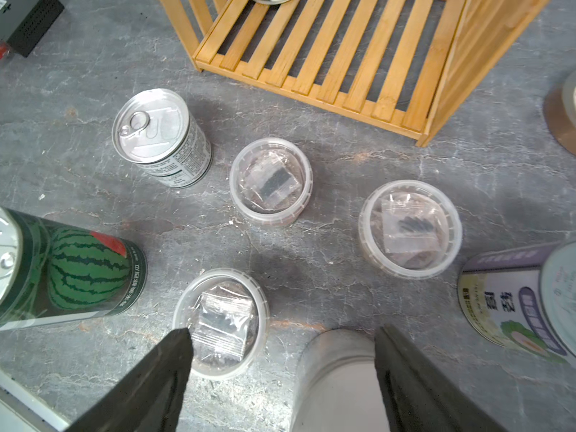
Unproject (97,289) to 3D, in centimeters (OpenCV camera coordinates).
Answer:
(-15.3, 5.5, 19.2)

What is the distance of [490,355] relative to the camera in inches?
8.38

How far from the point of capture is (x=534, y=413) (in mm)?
201

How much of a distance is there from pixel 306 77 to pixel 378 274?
212 mm

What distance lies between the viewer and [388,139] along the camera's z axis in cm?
26.9

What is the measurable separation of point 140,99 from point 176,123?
50 millimetres

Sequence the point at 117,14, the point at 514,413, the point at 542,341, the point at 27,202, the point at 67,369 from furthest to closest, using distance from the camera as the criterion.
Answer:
1. the point at 117,14
2. the point at 27,202
3. the point at 67,369
4. the point at 514,413
5. the point at 542,341

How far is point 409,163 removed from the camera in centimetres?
26.1

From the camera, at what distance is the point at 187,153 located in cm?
23.2

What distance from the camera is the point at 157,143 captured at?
0.726ft

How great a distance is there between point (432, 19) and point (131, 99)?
0.36m

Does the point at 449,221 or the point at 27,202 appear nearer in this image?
the point at 449,221

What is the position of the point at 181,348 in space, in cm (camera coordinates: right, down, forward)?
(-3.9, 4.5, 8.9)

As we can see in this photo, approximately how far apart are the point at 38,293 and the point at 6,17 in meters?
0.44

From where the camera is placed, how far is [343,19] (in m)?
0.30

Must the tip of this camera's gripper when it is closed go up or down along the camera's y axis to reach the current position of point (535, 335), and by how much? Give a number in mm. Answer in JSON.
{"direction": "down", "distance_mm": 22}

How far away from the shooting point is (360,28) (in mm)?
283

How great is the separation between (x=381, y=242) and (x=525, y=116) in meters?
0.23

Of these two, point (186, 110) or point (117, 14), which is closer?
point (186, 110)

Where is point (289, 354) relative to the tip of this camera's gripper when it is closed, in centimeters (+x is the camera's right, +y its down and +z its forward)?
(0.3, 6.9, 12.7)

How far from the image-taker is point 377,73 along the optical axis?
0.28m

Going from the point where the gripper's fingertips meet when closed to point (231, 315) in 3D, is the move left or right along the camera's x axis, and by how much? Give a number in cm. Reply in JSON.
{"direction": "left", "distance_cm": 4.0}

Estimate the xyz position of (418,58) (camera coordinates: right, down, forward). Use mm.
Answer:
(154, -174, 285)

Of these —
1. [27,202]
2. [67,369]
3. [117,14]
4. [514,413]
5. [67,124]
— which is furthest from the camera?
[117,14]

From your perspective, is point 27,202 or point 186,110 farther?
point 27,202

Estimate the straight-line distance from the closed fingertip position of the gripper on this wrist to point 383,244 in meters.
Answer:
0.12

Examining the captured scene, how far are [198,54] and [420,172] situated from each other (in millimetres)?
290
